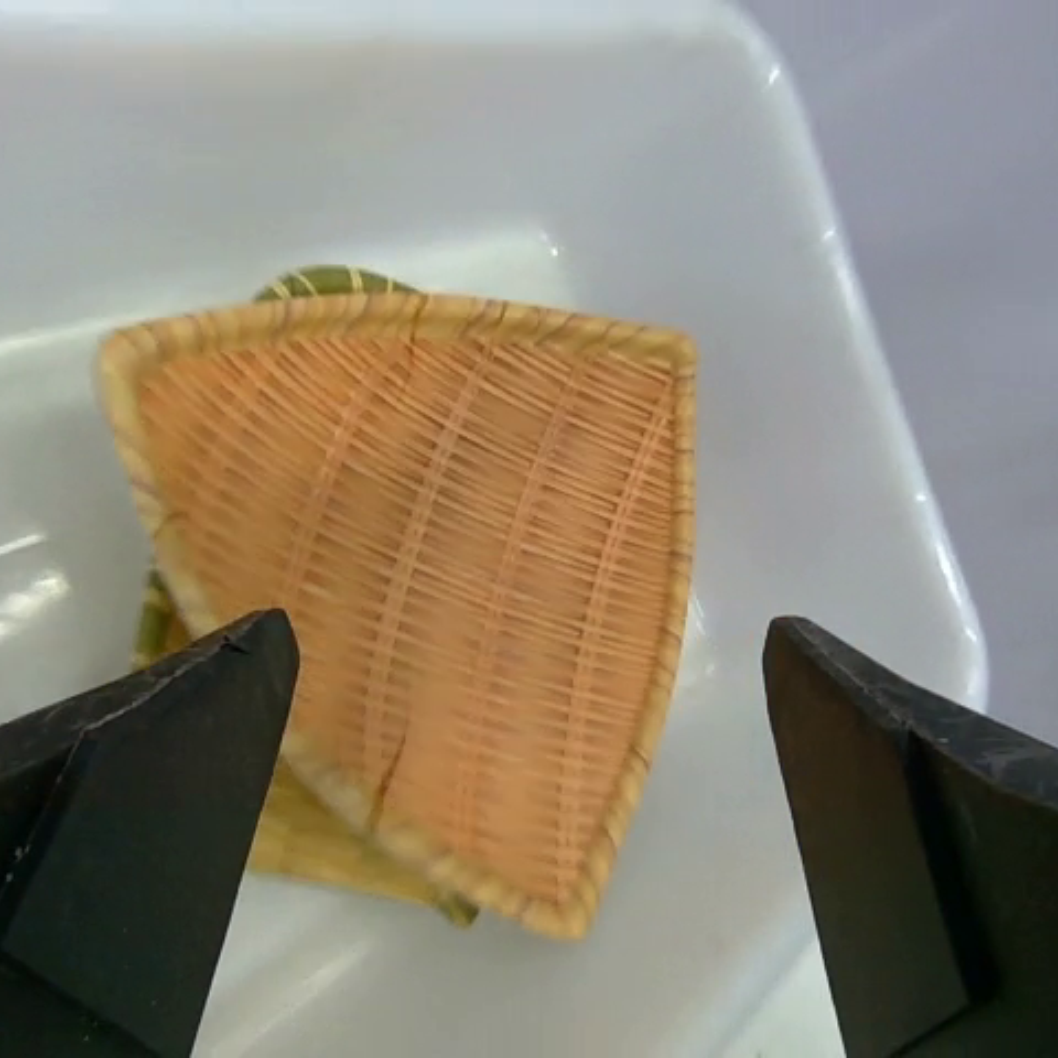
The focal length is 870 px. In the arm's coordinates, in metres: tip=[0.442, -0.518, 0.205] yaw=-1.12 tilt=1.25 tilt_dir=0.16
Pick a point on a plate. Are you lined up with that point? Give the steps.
Plate: at (433, 574)
Spot straight below the gripper: (192, 691)
Offset right in the image ≈ 0.053 m
Offset up in the image ≈ 0.036 m
Image right, in the arm's axes = (cos(yaw), sin(yaw)) = (cos(-1.12), sin(-1.12)) = (0.436, -0.900)
Image up, in the arm's axes = (-sin(yaw), cos(yaw)) = (0.900, 0.436)
Move = offset right × image right + offset up × image up = 0.053 × (0.436, -0.900) + 0.036 × (0.900, 0.436) = (0.056, -0.032) m
Target = tip + move = (0.442, -0.518) + (0.056, -0.032) = (0.498, -0.550) m
Length of the move = √(0.056² + (-0.032)²) = 0.064 m
Lined up (within 0.02 m)? 0.064 ≥ 0.02, so no
